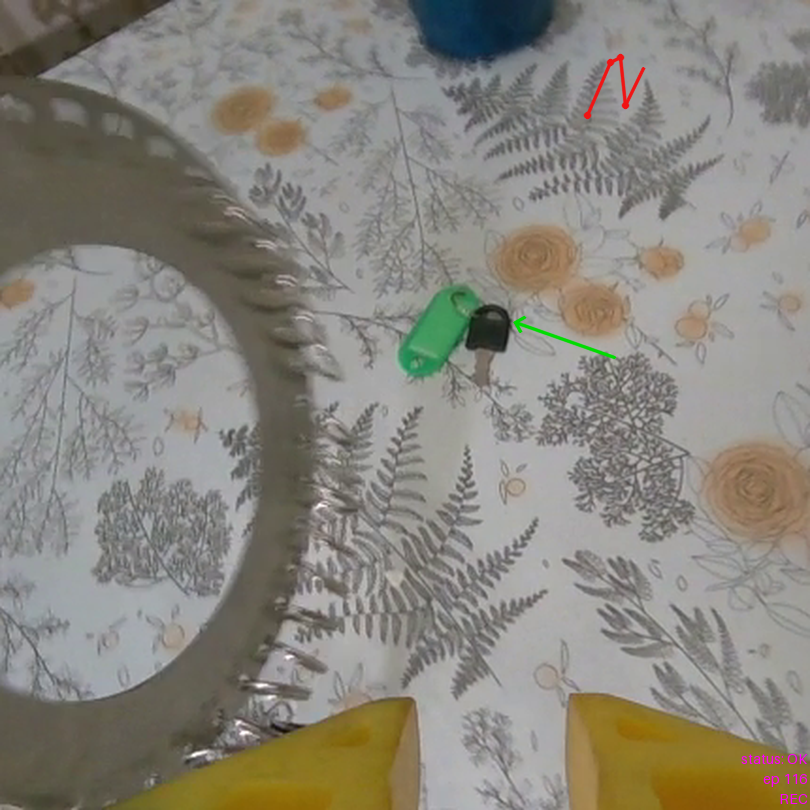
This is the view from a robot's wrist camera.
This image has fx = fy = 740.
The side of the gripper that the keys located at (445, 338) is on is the left.
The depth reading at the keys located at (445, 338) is 0.32 metres.
